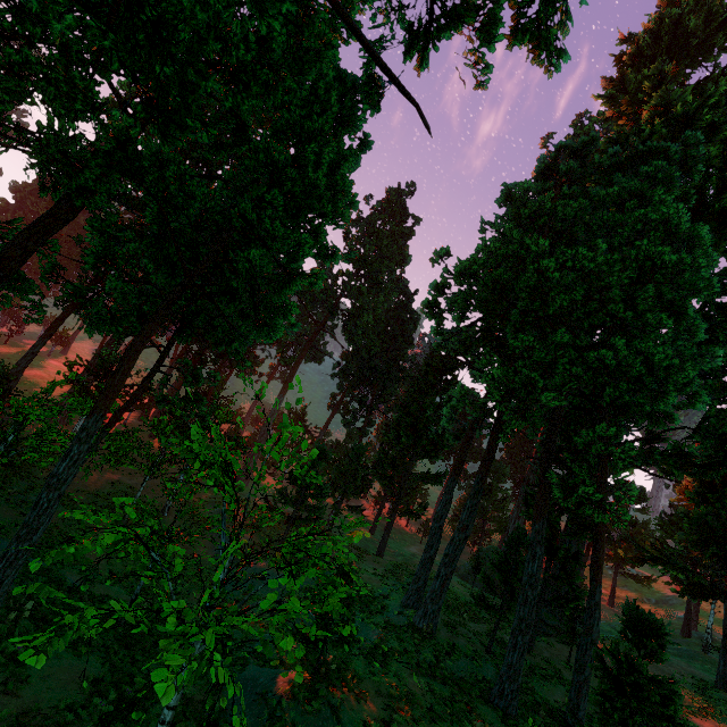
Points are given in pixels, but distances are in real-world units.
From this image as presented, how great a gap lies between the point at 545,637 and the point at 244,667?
21.8 metres

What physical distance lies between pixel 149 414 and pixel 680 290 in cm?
5518

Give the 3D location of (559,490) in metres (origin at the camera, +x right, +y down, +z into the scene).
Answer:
(8.08, 5.22, 14.98)

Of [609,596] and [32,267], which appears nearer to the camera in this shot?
[609,596]

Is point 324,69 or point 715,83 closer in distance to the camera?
point 324,69

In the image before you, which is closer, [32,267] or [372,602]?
[372,602]

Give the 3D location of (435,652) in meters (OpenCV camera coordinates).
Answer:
(3.19, 12.79, 16.08)

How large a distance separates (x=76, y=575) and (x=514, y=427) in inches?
866

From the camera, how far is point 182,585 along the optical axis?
70.7 ft

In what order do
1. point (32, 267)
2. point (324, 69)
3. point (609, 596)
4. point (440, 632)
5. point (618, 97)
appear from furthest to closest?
point (32, 267), point (609, 596), point (618, 97), point (440, 632), point (324, 69)

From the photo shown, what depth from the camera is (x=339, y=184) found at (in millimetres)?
14789

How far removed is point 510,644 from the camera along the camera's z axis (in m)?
15.2

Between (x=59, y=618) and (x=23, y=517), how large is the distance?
21.4m

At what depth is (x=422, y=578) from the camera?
20953 mm

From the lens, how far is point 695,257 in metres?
16.7

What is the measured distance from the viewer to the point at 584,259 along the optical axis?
655 inches

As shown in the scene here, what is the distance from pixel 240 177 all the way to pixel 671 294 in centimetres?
2395

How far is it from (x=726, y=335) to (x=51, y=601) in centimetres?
3705

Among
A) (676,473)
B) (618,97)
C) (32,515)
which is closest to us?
(32,515)

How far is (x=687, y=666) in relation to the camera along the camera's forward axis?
89.4ft

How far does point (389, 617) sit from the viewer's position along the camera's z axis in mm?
18750

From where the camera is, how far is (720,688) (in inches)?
934

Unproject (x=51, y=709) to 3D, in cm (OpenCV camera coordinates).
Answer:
(-704, 781, 820)
